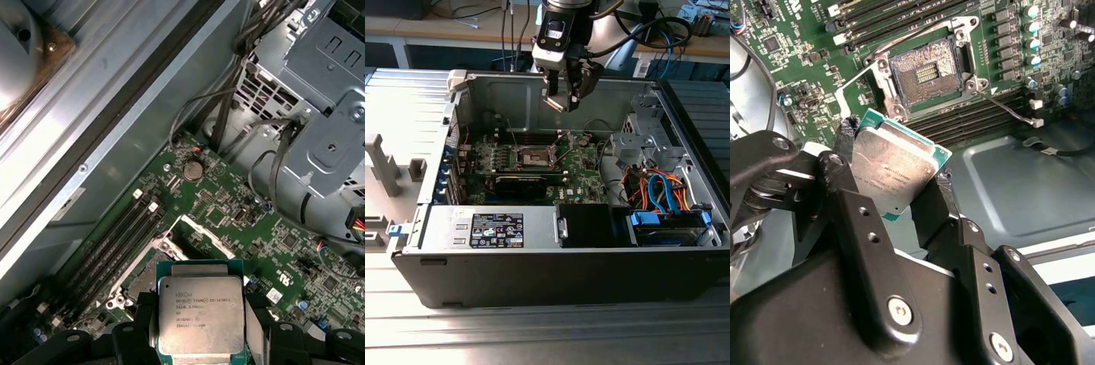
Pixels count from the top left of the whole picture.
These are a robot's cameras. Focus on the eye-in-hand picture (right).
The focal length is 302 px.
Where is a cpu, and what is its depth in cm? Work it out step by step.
Position in the image: (893, 171)
Edges: (853, 148), (923, 187)
Size in pixels = √((923 - 853)² + (187 - 148)²) = 80 px
Physical size ≈ 3.9 cm
Depth = focal length × physical size / size in pixels = 302 × 3.9 / 80 = 14.7 cm
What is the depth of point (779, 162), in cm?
10.1
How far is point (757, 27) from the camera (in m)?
0.257
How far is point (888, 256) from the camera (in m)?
0.077
